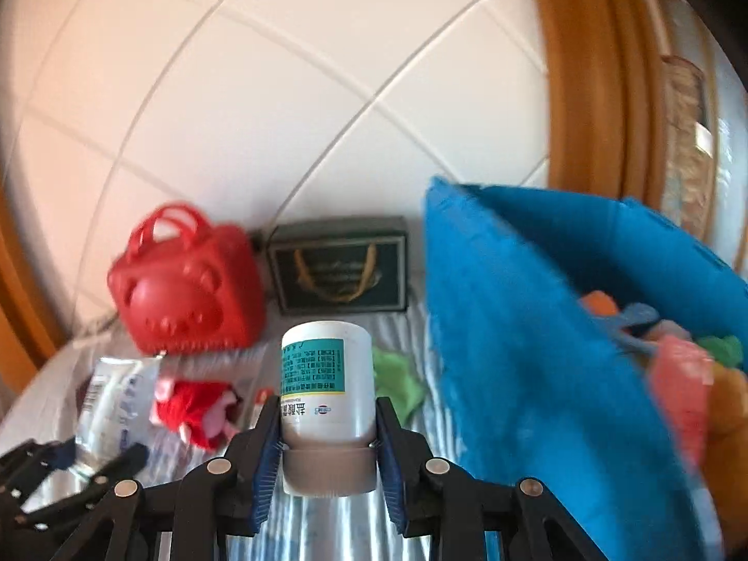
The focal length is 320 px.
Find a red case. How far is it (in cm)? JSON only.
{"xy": [189, 292], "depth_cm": 50.5}
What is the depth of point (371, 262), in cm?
59.5
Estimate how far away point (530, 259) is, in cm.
17.1
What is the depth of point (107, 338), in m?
0.711
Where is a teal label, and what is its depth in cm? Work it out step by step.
Position in the image: (313, 364)
Opposite edges: (311, 340), (313, 392)
Size in the image = sqrt((313 - 311)^2 + (392 - 340)^2) = 52 px
Real size: about 1.7 cm
Depth = focal length * real size / size in the image = 320 * 1.7 / 52 = 10.5 cm
